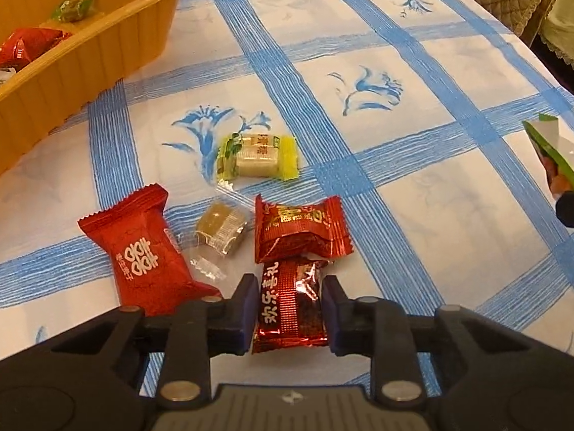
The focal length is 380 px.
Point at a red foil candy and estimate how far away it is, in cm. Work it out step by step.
Location: (302, 233)
Edges: (254, 229), (348, 228)
Size in pixels = √((348 - 254)² + (229 - 228)²) = 94 px
Physical size ≈ 4.5 cm
Depth = focal length × physical size / size in pixels = 380 × 4.5 / 94 = 18.2 cm
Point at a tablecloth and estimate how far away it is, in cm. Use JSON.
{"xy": [403, 83], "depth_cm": 26.1}
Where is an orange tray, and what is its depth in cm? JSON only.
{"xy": [99, 38], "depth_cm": 18.9}
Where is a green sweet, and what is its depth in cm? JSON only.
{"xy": [74, 8], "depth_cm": 27.6}
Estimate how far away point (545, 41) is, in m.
1.474
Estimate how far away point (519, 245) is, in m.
0.194
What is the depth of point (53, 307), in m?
0.156
